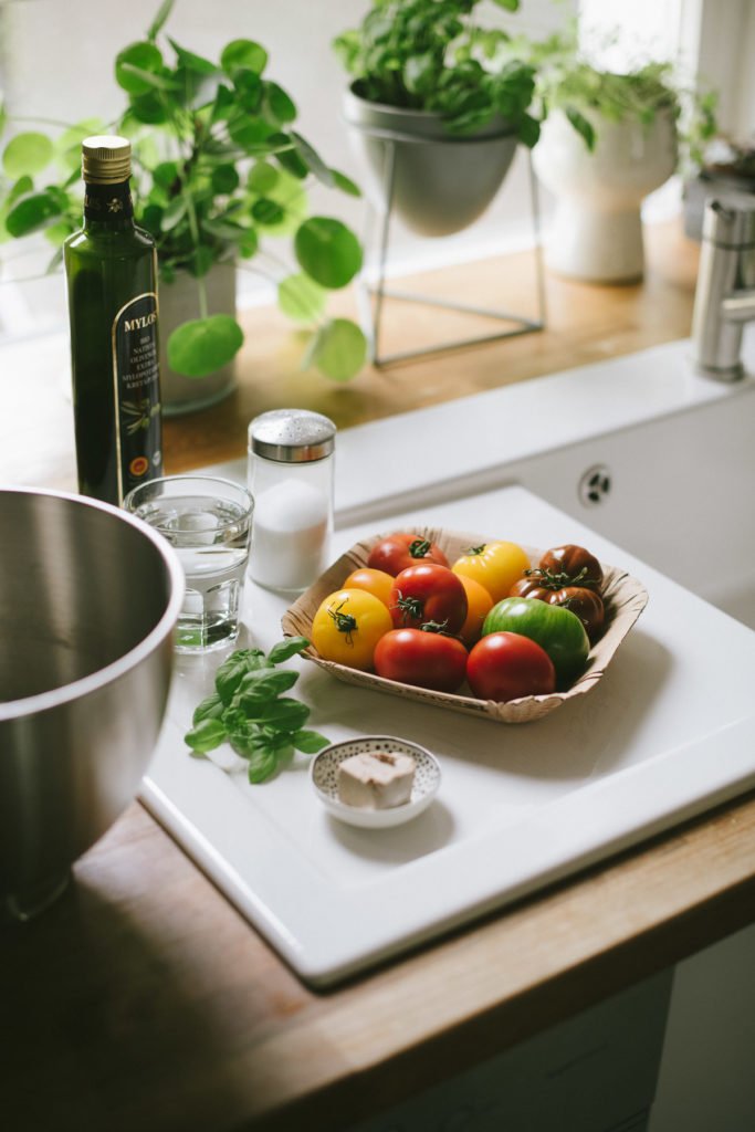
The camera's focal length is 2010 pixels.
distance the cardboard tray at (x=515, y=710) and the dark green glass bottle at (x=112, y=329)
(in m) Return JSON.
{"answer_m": 0.34}
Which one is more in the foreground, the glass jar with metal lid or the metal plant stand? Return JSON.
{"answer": "glass jar with metal lid"}
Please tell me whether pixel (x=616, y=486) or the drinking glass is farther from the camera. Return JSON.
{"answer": "pixel (x=616, y=486)"}
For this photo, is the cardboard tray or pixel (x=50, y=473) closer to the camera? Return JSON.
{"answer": "cardboard tray"}
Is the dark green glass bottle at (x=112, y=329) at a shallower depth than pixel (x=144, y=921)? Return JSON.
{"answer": false}
